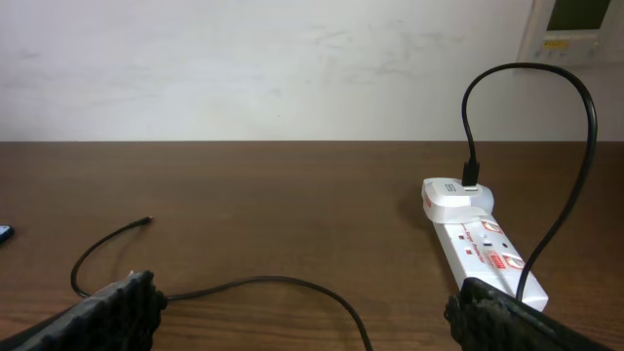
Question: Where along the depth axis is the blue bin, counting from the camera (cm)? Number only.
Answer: Not in this picture

Question: How far away does the pale wall at (264,68) sit from the point where this was shot (cm)? Number only.
Answer: 57.3

Question: Find a white adapter and give the pixel.
Answer: (457,198)

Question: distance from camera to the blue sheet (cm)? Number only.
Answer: Not found

